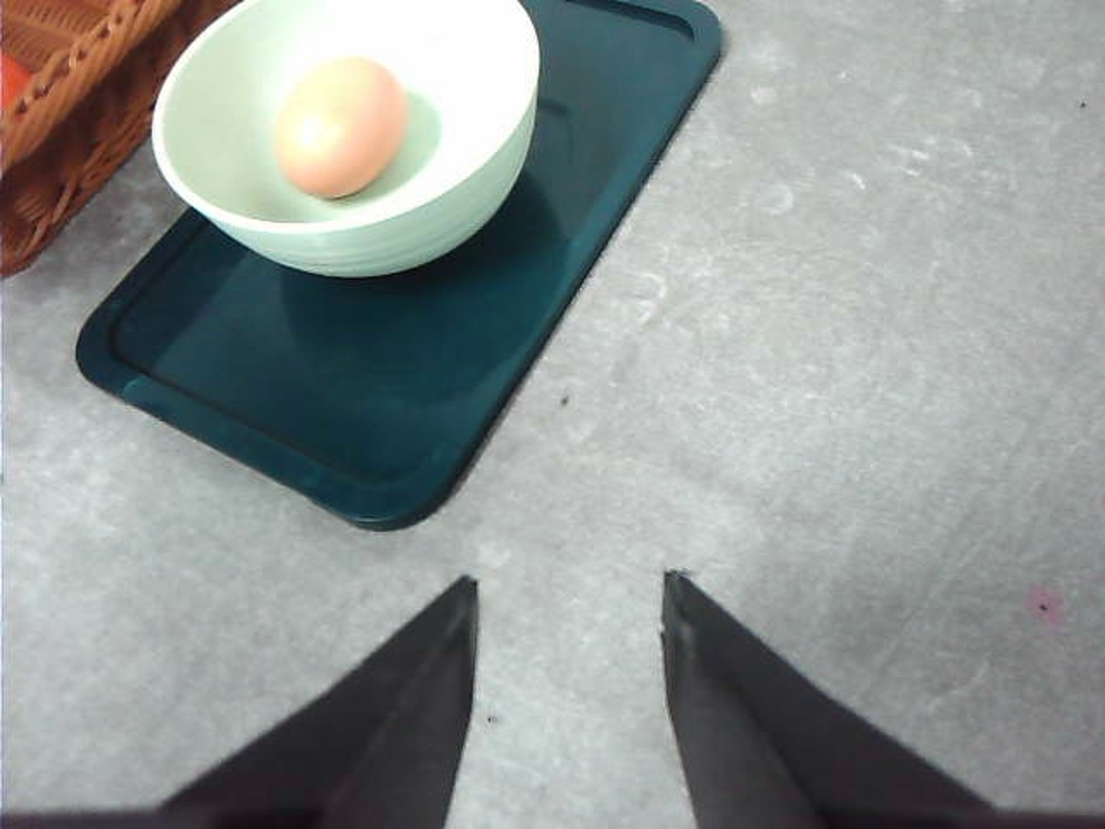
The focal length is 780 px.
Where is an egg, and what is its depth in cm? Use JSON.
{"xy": [342, 116], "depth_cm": 29.2}
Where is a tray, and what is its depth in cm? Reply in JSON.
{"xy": [358, 389], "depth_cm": 28.0}
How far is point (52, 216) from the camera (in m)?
0.324
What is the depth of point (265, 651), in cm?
24.4
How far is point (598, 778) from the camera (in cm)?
21.9
